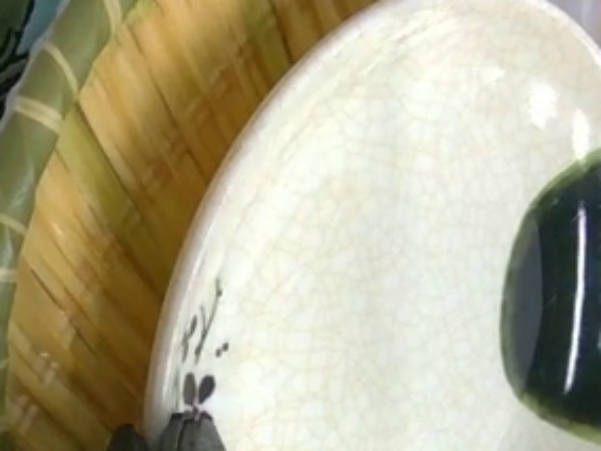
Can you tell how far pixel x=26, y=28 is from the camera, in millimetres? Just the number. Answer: 148
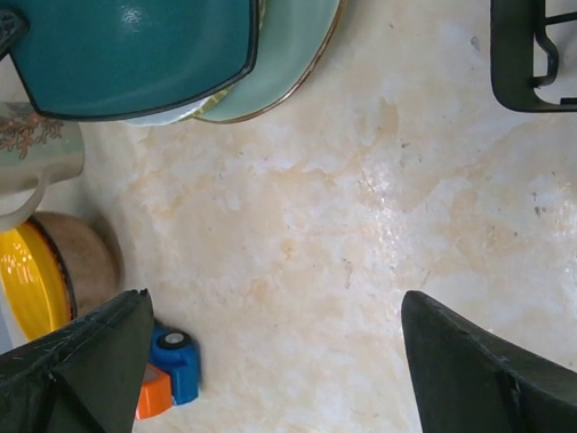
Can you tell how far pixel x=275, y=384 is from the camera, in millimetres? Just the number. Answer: 374
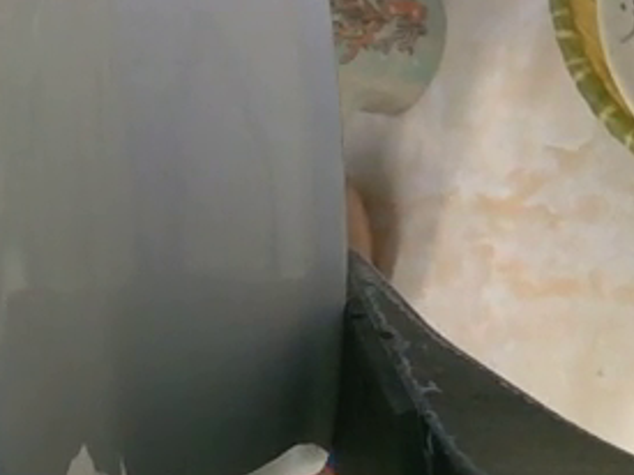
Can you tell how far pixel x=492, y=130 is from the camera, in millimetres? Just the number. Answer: 479
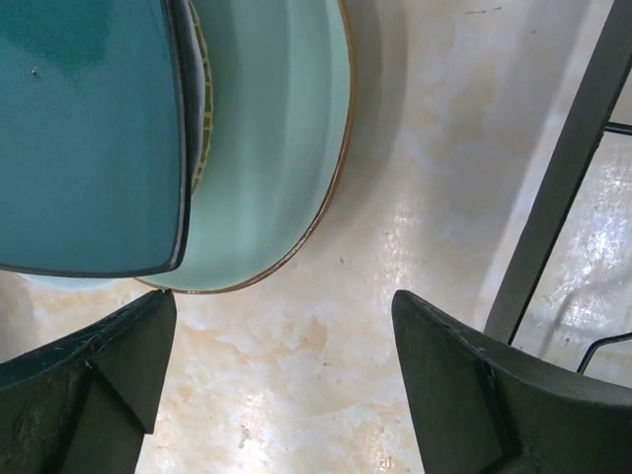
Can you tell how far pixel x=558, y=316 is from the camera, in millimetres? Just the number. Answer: 182
